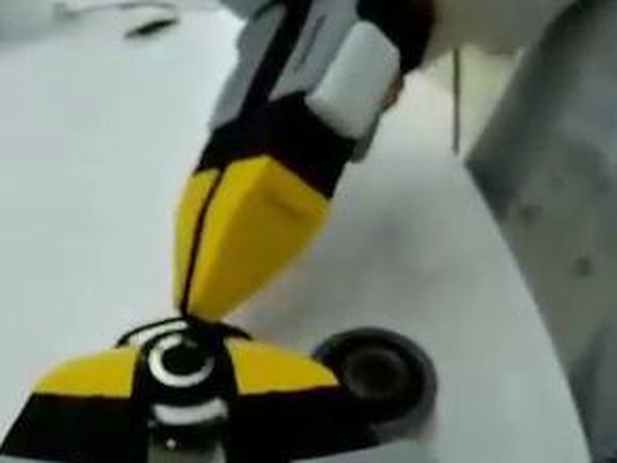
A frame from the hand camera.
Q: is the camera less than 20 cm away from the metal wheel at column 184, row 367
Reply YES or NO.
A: YES
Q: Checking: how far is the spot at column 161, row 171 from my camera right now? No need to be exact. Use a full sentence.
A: Along the camera's viewing axis, the spot at column 161, row 171 is 25 cm out.
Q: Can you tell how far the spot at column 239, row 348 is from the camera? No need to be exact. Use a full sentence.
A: Looking through the camera, the spot at column 239, row 348 is about 12 cm away.
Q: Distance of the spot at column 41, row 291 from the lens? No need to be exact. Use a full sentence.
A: The spot at column 41, row 291 sits 16 cm from the camera.
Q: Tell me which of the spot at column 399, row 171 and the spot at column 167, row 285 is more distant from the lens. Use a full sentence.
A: Of the spot at column 399, row 171 and the spot at column 167, row 285, the one sitting further away is the spot at column 399, row 171.
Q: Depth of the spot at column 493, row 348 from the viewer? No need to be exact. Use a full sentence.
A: The camera is separated from the spot at column 493, row 348 by 16 cm.
